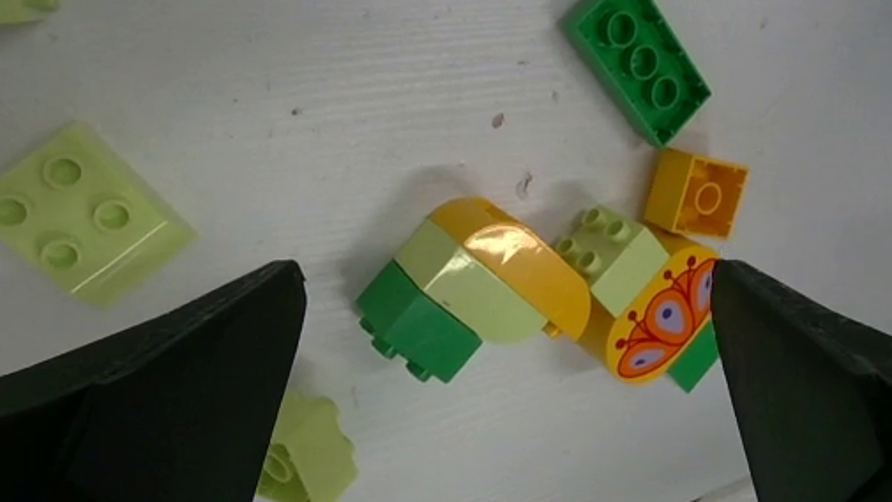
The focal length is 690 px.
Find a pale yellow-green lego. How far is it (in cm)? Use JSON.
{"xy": [309, 456], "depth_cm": 21.4}
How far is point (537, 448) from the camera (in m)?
0.298
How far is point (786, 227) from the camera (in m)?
0.336
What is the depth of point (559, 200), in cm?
27.1
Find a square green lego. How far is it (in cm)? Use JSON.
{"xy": [613, 251], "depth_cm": 25.6}
